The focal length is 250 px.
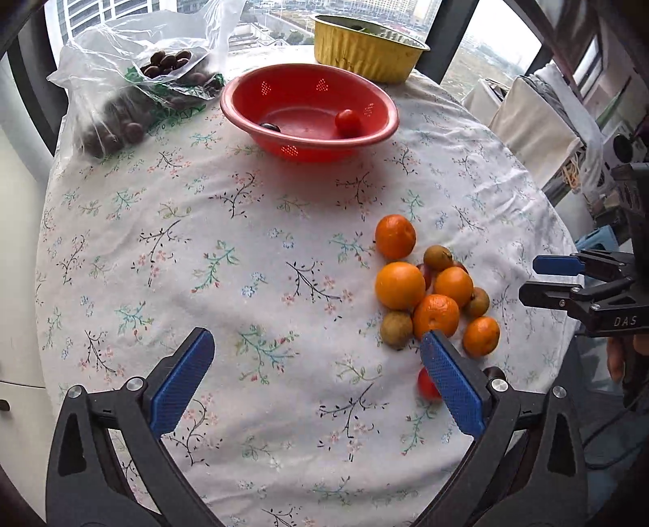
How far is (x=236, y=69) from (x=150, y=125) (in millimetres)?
219

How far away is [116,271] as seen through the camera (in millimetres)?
174

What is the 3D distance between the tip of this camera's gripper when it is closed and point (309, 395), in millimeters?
70

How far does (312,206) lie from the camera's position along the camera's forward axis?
9.16 inches

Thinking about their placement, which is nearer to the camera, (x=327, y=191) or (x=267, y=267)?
(x=267, y=267)

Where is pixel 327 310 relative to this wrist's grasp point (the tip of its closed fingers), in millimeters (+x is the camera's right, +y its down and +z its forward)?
(9, 5, 63)

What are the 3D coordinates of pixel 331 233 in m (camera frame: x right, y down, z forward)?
(0.013, -0.023, 0.223)

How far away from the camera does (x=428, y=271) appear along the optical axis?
0.684 ft

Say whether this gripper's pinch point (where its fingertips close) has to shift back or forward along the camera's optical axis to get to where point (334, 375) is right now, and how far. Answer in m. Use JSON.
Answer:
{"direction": "forward", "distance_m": 0.038}

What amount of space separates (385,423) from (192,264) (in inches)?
7.94

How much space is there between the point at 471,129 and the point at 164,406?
0.547 metres

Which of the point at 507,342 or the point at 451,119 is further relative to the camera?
the point at 451,119

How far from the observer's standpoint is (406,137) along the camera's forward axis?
307 mm

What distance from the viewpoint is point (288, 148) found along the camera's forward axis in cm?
21.5

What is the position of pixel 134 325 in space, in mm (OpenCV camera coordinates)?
(-148, 53, 159)

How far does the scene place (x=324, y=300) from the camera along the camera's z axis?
0.196 m

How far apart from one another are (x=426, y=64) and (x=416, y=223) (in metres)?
0.829

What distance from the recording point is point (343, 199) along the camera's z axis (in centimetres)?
24.2

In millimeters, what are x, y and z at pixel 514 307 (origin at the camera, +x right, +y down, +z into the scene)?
(231, 56, 222)

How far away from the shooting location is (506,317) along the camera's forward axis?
21.7cm

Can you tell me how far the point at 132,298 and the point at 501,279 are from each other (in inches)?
14.64

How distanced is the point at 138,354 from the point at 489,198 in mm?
443

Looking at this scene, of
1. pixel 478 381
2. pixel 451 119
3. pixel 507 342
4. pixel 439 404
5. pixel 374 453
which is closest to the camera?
pixel 478 381

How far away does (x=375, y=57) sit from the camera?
32.0cm

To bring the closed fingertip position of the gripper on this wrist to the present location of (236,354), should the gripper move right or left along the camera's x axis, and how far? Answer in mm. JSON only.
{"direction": "left", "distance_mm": 58}

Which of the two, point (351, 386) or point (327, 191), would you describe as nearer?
point (351, 386)

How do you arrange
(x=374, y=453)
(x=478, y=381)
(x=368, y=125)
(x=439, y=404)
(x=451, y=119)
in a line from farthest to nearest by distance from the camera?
1. (x=451, y=119)
2. (x=368, y=125)
3. (x=439, y=404)
4. (x=374, y=453)
5. (x=478, y=381)
